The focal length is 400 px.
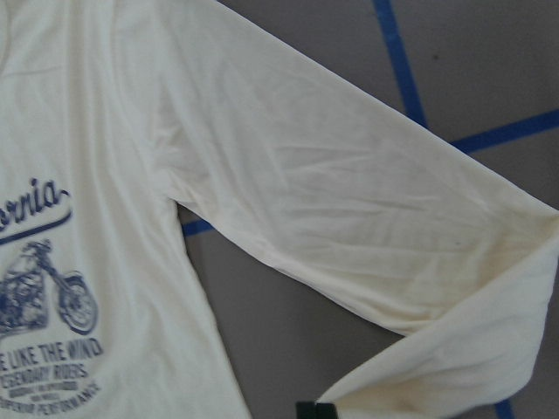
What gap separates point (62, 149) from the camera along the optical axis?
0.360 meters

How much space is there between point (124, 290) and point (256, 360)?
0.130 m

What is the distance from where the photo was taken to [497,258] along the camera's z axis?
256 millimetres

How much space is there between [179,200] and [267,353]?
0.467 ft

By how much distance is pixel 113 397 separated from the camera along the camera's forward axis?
1.200 ft

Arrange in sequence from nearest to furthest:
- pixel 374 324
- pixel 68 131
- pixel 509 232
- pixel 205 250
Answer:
pixel 509 232 → pixel 374 324 → pixel 205 250 → pixel 68 131

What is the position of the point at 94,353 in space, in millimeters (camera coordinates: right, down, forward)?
(-169, 132, 368)

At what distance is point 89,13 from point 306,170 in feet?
0.773

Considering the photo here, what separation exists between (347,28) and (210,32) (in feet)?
0.331

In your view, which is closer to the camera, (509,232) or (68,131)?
(509,232)

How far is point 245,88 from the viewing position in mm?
298

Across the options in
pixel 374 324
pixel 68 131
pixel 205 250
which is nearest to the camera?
pixel 374 324

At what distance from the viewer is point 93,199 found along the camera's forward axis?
0.357 m

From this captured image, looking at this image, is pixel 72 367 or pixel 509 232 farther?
pixel 72 367

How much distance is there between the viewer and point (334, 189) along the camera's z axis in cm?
28.9

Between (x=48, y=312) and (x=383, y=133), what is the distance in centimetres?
34.1

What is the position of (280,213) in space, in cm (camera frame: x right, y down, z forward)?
(0.0, 0.4, 30.1)

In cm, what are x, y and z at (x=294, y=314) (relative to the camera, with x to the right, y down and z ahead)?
(1.1, 8.2, 31.2)

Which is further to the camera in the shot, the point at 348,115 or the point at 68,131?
the point at 68,131

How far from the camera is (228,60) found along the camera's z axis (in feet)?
0.979

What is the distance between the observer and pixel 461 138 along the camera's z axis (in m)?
0.274

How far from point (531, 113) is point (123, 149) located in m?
0.310

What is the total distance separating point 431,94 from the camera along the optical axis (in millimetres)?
280
